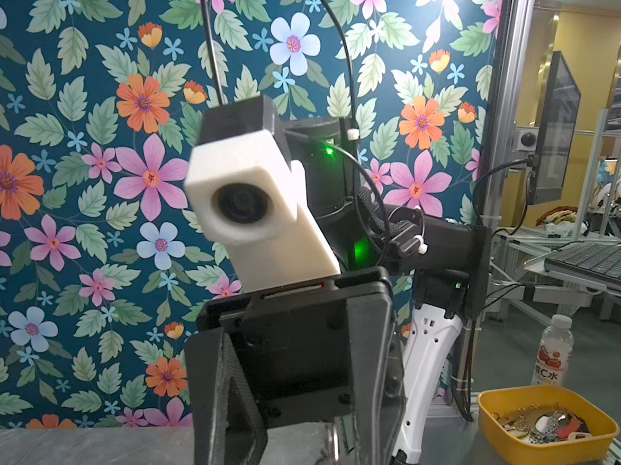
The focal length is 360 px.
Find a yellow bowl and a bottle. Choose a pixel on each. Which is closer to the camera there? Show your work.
Yellow bowl: at (529, 457), depth ≈ 63.6 cm
Bottle: at (557, 338), depth ≈ 82.9 cm
Compare the depths: 63.6 < 82.9
Closer to the camera: yellow bowl
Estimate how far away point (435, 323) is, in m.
0.483
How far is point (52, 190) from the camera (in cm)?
64.5
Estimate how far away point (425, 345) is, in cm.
47.9
